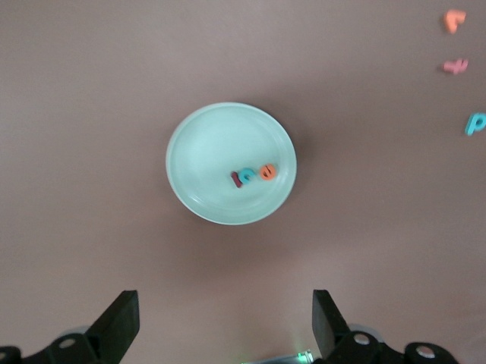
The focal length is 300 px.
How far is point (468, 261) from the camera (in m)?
0.56
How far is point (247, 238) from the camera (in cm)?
53.0
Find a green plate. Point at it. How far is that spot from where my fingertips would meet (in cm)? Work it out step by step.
Where the fingertips would meet: pixel (226, 296), depth ≈ 16.4 cm
Green plate: pixel (225, 138), depth ≈ 45.4 cm
Forward = object depth − fingertip depth = 45.4 − 16.4 = 29.0 cm
Right of the fingertips ≈ -2.1 cm
Down from the fingertips ≈ -13.5 cm
Total distance = √(forward² + right² + down²) = √(29.0² + (-2.1)² + (-13.5)²) = 32.1 cm
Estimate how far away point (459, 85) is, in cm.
43.5
